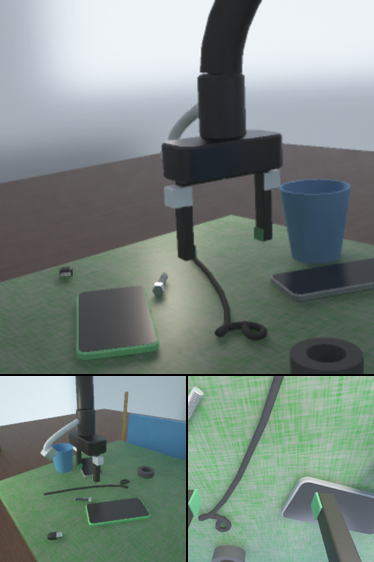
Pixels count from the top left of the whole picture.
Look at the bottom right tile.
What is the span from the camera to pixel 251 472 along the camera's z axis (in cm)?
16.8

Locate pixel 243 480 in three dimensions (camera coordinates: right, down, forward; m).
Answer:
(-0.043, 0.013, 0.174)

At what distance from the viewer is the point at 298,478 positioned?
177 mm

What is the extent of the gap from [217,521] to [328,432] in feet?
0.596

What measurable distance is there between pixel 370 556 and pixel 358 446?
0.262m

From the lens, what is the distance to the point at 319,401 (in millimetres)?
127

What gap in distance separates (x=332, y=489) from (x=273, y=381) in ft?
0.405

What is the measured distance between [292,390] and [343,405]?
0.143 ft

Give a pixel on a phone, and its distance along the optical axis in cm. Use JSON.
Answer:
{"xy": [350, 503], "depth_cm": 19.6}

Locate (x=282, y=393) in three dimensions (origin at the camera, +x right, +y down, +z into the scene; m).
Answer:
(0.001, -0.057, 0.121)

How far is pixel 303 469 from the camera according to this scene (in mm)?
169

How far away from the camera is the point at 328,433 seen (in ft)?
0.474

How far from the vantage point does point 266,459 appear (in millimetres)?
158

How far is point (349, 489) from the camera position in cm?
18.4

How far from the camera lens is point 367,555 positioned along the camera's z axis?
310 millimetres
